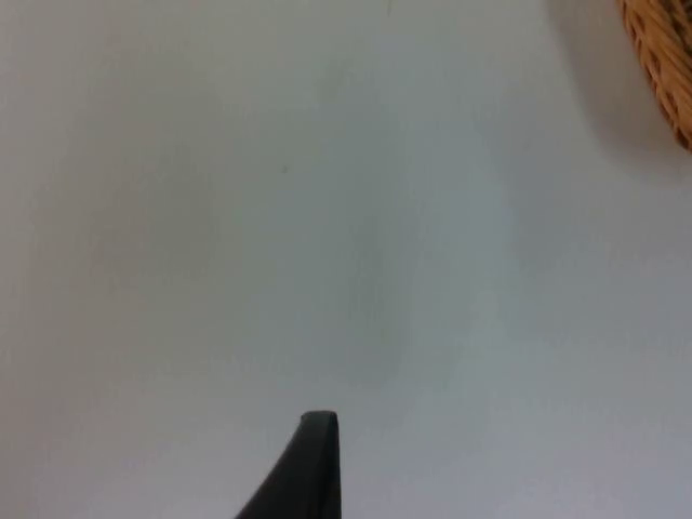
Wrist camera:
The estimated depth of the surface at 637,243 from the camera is 34cm.
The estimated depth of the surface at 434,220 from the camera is 34cm.
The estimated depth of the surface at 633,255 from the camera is 34cm.
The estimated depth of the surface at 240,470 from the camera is 32cm.
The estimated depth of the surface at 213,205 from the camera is 34cm.
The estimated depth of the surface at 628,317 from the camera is 33cm.
